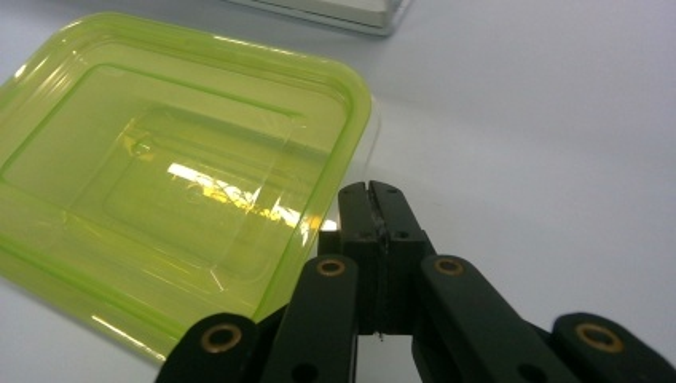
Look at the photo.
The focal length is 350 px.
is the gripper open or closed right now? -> it's closed
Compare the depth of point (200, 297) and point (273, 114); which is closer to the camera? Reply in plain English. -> Point (200, 297) is closest.
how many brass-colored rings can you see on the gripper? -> four
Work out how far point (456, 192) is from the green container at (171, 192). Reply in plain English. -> About 0.141m apart.
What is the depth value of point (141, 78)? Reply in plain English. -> The camera is 0.212m from point (141, 78).
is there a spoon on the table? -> no, there isn't
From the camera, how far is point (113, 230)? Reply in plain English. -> Roughly 0.173m from the viewpoint.
